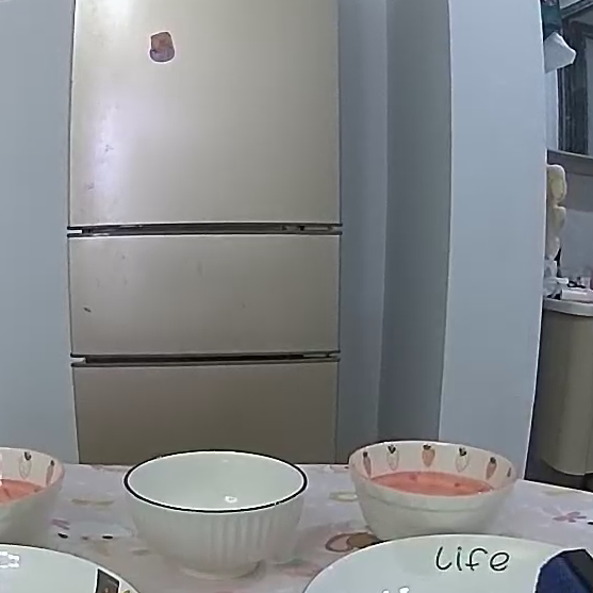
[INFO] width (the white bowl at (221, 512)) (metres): 0.10
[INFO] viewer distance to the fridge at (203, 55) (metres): 1.12
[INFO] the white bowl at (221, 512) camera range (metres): 0.35
